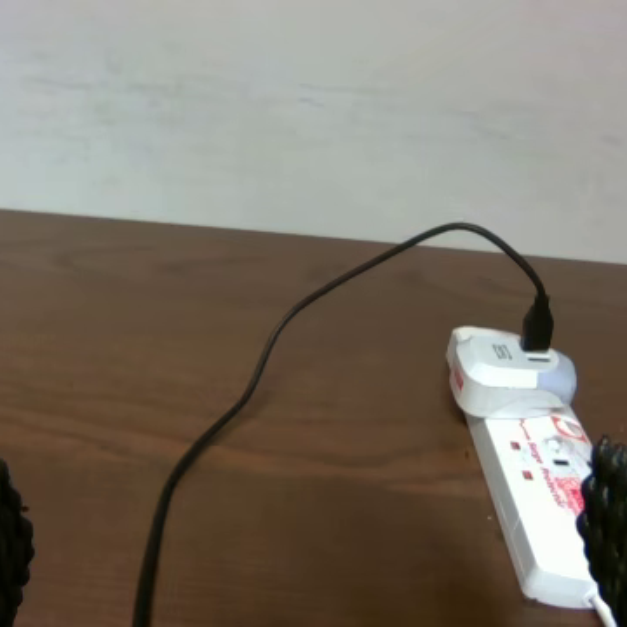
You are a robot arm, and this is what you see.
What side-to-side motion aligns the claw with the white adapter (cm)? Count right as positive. +12.6
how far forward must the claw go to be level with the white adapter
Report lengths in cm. 20.8
